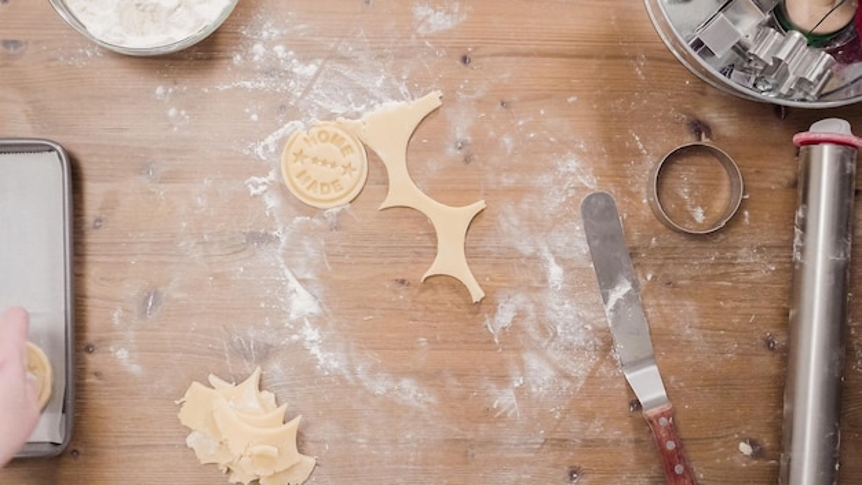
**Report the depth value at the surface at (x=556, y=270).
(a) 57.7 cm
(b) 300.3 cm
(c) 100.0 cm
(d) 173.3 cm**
(c) 100.0 cm

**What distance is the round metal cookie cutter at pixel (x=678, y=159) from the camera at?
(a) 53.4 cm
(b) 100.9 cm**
(b) 100.9 cm

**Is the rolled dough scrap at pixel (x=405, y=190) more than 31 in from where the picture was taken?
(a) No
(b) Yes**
(b) Yes

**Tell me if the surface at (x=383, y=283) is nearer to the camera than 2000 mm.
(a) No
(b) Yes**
(b) Yes

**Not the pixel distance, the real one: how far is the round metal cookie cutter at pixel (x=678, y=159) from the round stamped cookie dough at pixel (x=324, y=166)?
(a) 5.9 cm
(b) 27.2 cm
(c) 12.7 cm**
(b) 27.2 cm

